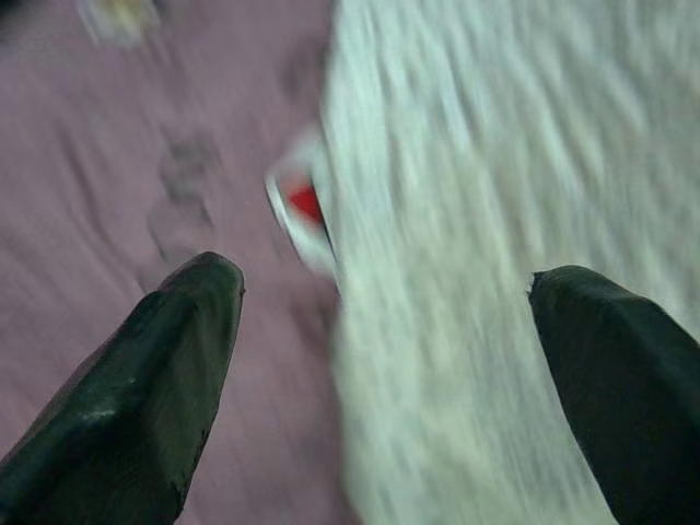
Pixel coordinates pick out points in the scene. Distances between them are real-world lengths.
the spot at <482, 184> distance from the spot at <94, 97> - 13.2 inches
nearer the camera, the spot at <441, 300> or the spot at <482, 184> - The spot at <441, 300>
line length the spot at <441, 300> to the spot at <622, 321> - 7.4 inches
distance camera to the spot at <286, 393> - 9.0 inches
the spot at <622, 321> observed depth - 2.8 inches
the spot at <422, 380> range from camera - 9.1 inches
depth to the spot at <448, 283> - 10.4 inches
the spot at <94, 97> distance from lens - 15.1 inches
